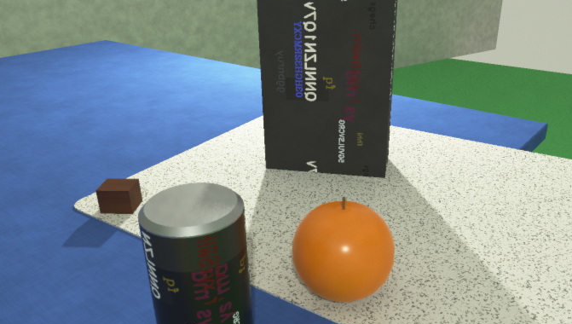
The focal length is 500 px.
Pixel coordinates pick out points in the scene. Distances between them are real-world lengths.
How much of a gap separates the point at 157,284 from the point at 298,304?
0.445 ft

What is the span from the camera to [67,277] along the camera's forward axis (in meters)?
0.450

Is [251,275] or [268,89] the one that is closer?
[251,275]

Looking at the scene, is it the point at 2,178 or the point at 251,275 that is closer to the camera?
the point at 251,275

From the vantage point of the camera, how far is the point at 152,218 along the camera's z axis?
29.8cm

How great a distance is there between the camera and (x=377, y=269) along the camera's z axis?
36.9 centimetres

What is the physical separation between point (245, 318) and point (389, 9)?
1.175 feet

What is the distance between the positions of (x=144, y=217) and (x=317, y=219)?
0.452ft

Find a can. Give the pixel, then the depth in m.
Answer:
[199, 275], 0.298 m

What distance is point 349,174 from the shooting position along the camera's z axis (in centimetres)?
61.8

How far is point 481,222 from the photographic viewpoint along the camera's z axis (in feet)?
1.659

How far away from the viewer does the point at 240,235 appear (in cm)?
31.1

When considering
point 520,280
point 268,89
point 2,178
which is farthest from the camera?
point 2,178

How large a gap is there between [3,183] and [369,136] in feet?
1.510

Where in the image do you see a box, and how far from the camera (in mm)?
(327,80), 576 mm

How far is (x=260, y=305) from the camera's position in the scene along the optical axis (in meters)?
0.406

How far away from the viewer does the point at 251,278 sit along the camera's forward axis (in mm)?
436

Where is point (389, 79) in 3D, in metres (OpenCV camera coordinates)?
(0.117, -0.093, 0.557)

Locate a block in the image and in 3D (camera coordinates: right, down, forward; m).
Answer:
[118, 196], at (-0.180, 0.037, 0.540)

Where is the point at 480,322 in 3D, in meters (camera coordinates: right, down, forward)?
(0.149, 0.123, 0.375)
